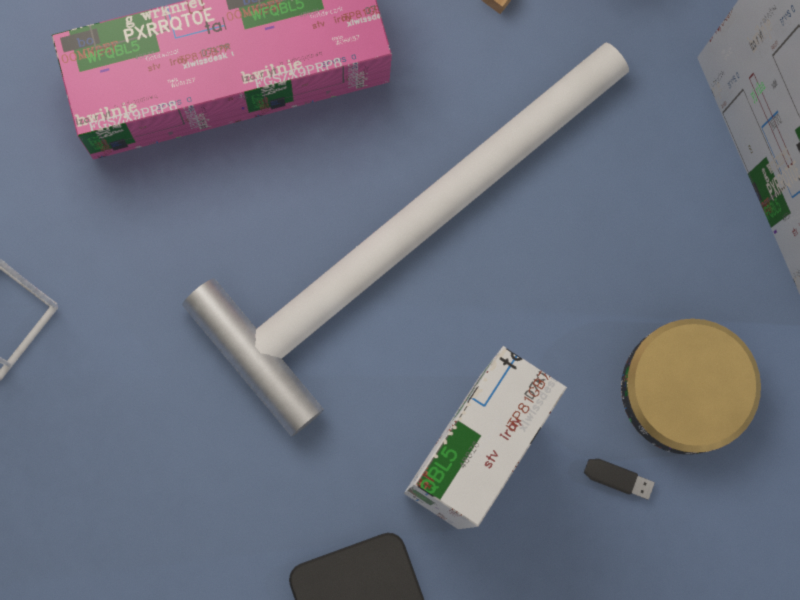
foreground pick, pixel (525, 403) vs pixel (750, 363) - pixel (525, 403)
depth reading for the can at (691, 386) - 109.5 cm
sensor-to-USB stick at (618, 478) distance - 111.3 cm
